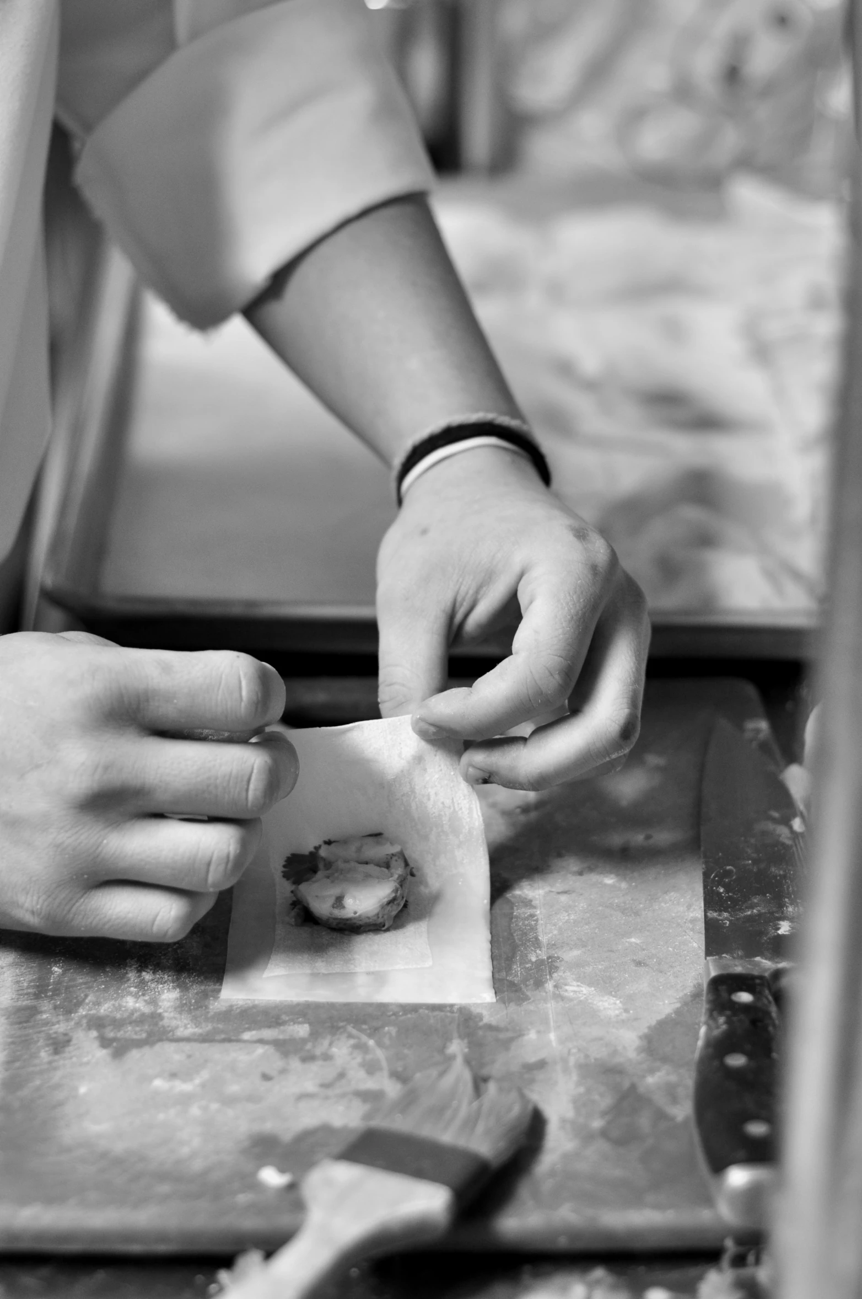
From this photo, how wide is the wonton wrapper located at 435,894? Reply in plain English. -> Roughly 8.1 cm.
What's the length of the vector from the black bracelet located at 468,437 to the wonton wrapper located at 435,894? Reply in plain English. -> That's roughly 17.8 cm.
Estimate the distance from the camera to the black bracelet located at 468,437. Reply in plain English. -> I'd say 75.1 cm.
